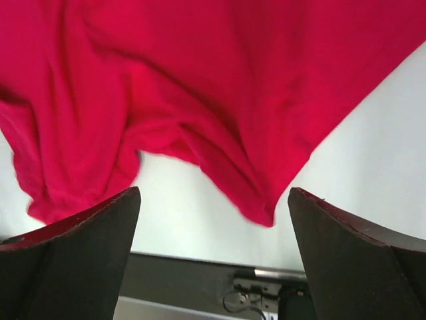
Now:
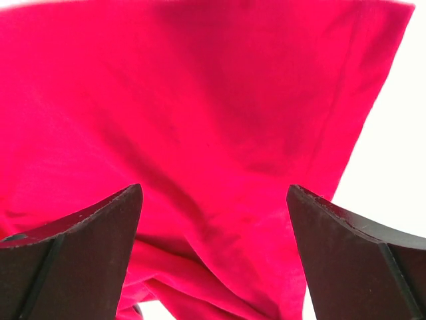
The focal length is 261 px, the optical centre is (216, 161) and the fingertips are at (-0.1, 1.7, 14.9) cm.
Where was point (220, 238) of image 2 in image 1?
[261, 112]
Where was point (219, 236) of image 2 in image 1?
[261, 111]
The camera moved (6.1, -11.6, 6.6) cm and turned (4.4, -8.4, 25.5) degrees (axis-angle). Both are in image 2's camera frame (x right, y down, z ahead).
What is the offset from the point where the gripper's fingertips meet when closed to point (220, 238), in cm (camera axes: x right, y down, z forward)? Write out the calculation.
In image 1: (261, 112)
Lens distortion: small
With the camera's turn undone = (261, 112) rotated by (-4.4, 8.4, -25.5) degrees = (278, 108)
Disparity in y = 108 − 238 = -130 px
Pixels from centre = 108 − 161 = -53 px
Depth = (focal length × move down − pixels from centre × move ahead) / disparity = (261 × (-11.6) − (-53) × 6.6) / (-130) = (-3027.6 − (-349.8)) / (-130) = -2677.8 / (-130) = 20.6 cm
Right of the camera = (x − centre x) × depth / focal length = (220 − 216) × 20.6 / 261 = 0.3 cm
Down from the camera = (y − centre y) × depth / focal length = (238 − 161) × 20.6 / 261 = 6.1 cm
Offset = (right, down, depth) − fingertips = (0.3, 6.1, 20.6) − (-0.1, 1.7, 14.9) = (0.4, 4.4, 5.7) cm
If I closed now, would that point be between the fingertips? no
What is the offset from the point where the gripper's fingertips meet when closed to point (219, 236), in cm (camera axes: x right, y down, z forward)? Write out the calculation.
In image 1: (261, 111)
Lens distortion: small
With the camera's turn undone = (261, 111) rotated by (-4.4, 8.4, -25.5) degrees = (277, 107)
Disparity in y = 107 − 236 = -129 px
Pixels from centre = 107 − 161 = -54 px
Depth = (focal length × move down − pixels from centre × move ahead) / disparity = (261 × (-11.6) − (-54) × 6.6) / (-129) = (-3027.6 − (-356.4)) / (-129) = -2671.2 / (-129) = 20.7 cm
Right of the camera = (x − centre x) × depth / focal length = (219 − 216) × 20.7 / 261 = 0.2 cm
Down from the camera = (y − centre y) × depth / focal length = (236 − 161) × 20.7 / 261 = 5.9 cm
Offset = (right, down, depth) − fingertips = (0.2, 5.9, 20.7) − (-0.1, 1.7, 14.9) = (0.3, 4.2, 5.8) cm
If I closed now, would that point be between the fingertips? no
